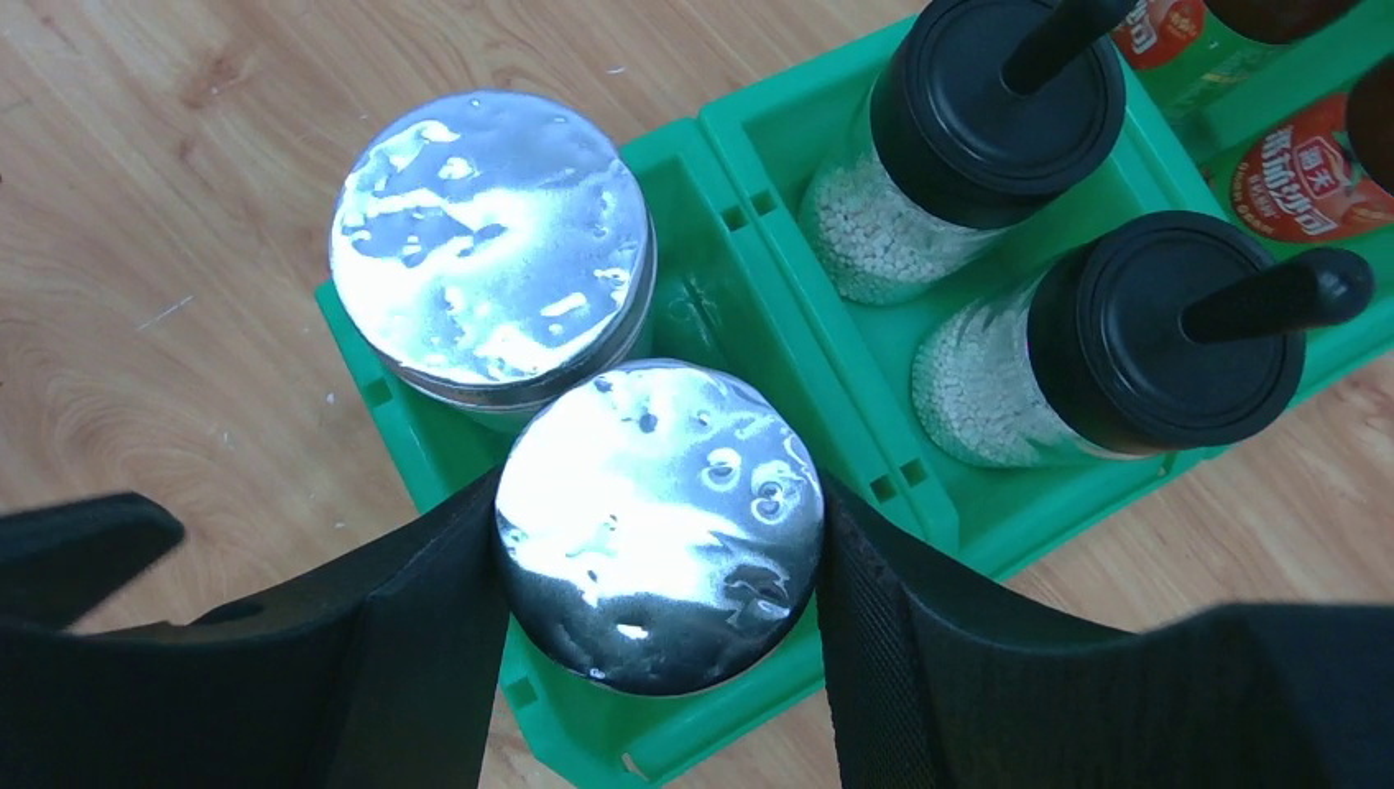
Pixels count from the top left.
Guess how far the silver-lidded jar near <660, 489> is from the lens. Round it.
11 centimeters.
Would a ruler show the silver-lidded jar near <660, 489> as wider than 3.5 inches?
No.
